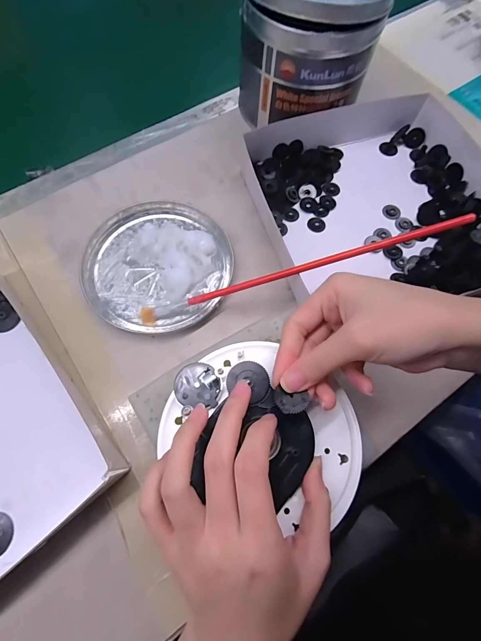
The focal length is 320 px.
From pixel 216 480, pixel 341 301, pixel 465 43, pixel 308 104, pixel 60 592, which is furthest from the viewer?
pixel 465 43

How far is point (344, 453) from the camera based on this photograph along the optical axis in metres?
0.199

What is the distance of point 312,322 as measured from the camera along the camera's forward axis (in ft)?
0.642

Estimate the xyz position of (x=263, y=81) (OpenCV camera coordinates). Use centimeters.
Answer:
(2.1, -22.4, 30.4)

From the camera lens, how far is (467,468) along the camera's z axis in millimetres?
466

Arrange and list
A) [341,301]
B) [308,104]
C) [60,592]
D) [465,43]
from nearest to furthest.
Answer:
[341,301] < [60,592] < [308,104] < [465,43]

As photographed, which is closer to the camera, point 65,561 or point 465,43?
point 65,561

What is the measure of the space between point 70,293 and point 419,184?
35.5cm

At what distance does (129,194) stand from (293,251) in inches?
6.75

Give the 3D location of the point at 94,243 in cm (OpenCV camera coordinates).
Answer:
(-13.2, -6.9, 29.1)

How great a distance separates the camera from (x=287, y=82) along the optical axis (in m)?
0.292

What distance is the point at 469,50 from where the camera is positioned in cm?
41.3

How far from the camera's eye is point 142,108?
77.1 centimetres

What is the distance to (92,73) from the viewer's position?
26.32 inches

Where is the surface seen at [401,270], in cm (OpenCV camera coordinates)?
(14.6, -4.5, 29.3)

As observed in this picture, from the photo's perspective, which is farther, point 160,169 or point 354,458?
point 160,169

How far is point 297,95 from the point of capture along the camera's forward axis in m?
0.301

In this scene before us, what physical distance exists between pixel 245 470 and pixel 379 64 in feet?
1.588

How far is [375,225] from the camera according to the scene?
315mm

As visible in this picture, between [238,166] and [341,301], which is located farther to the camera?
[238,166]

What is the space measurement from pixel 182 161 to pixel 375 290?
259mm

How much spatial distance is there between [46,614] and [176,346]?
0.618 ft

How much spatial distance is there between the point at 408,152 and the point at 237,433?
0.349 m
